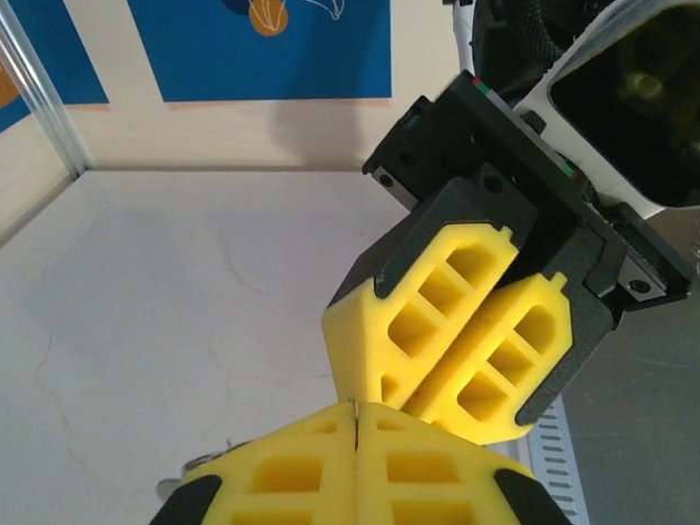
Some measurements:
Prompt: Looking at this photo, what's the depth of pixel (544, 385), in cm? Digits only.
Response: 11.0

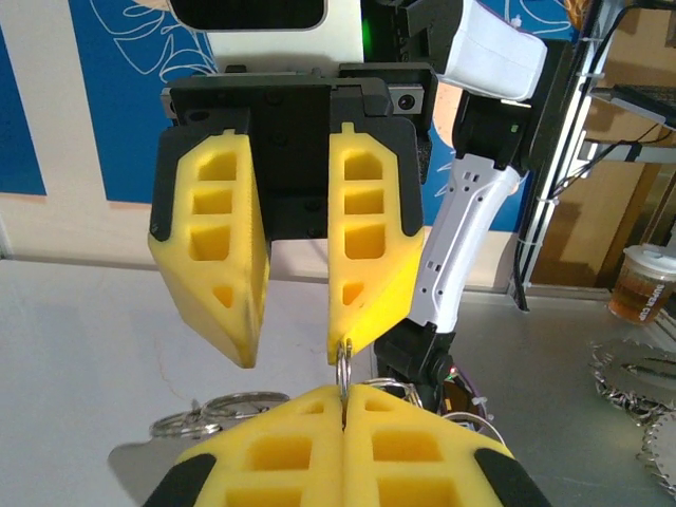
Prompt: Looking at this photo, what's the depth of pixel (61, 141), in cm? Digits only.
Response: 72.0

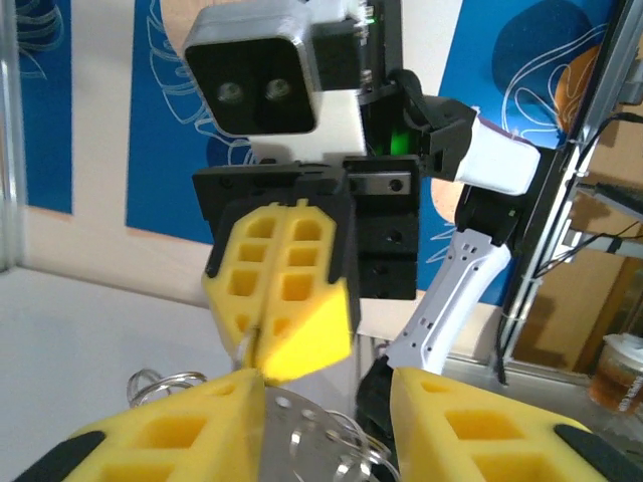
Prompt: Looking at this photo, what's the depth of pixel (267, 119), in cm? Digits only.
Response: 14.7

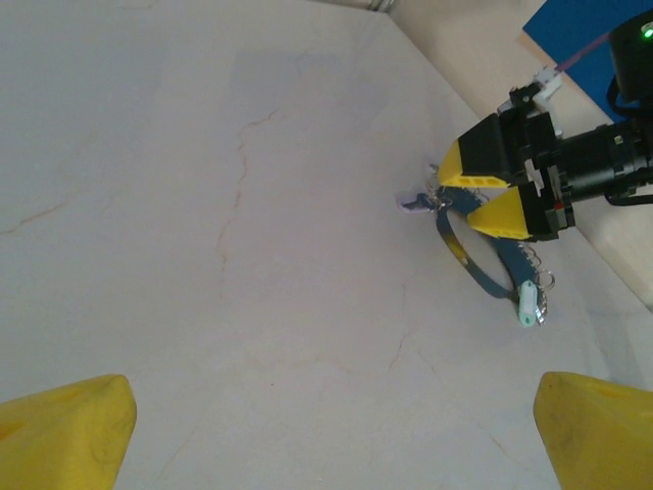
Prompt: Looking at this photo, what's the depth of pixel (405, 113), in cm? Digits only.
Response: 55.3

